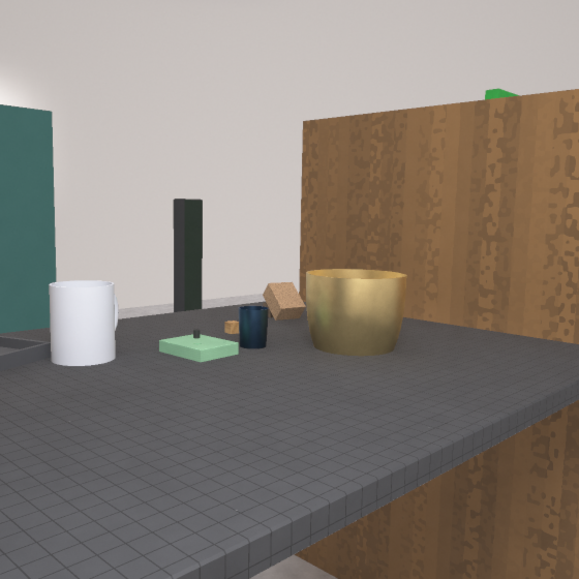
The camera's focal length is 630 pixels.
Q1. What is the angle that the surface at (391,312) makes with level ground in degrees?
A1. 85 degrees

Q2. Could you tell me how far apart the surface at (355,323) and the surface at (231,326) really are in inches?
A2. 10.5 inches

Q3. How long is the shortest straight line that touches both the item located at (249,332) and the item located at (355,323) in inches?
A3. 2.5 inches

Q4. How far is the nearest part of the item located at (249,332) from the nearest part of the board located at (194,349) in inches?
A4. 1.4 inches

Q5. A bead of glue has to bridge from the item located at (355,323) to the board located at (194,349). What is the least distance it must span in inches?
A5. 4.9 inches

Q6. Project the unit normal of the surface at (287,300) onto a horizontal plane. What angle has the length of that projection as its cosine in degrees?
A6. 50 degrees

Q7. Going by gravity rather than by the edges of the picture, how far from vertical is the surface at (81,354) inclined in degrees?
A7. 0 degrees

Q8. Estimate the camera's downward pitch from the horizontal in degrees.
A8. 7 degrees

